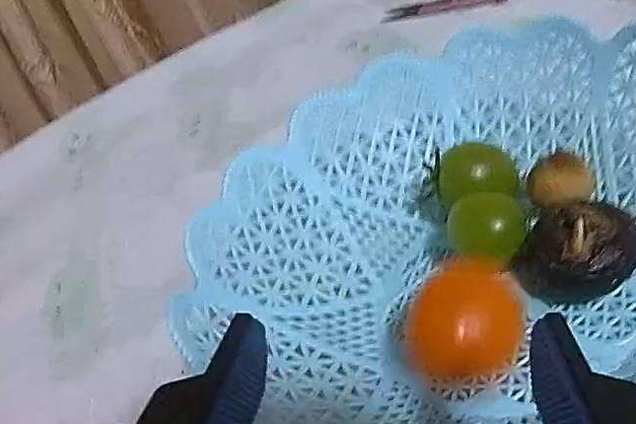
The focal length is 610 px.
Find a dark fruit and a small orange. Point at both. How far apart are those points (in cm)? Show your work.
Dark fruit: pixel (583, 247), depth ~ 19.0 cm
Small orange: pixel (467, 315), depth ~ 17.6 cm
Gap in the image plane ~ 4.4 cm
Depth gap = 19.0 - 17.6 = 1.4 cm
Straight-line distance = sqrt(gap in the image plane**2 + depth gap**2) = sqrt(4.4**2 + 1.4**2) = 4.6 cm
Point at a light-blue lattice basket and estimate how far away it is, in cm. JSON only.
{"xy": [314, 239], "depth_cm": 24.8}
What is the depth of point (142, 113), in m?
0.487
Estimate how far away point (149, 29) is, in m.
0.849
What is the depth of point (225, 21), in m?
0.906
